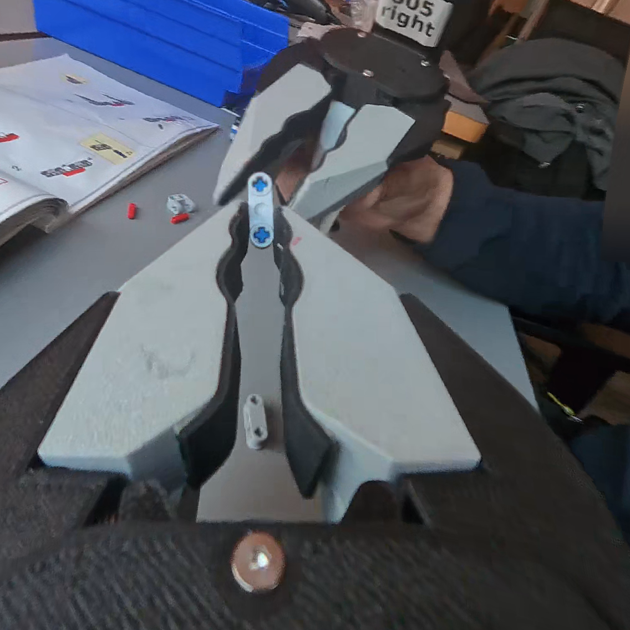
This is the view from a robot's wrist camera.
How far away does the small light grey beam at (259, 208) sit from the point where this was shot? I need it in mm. That's 132 mm.
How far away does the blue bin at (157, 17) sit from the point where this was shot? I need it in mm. That's 447 mm.
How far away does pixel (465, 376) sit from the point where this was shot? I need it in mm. That's 83 mm.
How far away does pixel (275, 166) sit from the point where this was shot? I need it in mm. That's 223 mm.
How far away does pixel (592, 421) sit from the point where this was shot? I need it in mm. That's 490 mm.
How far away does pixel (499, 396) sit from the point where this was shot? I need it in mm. That's 80 mm.
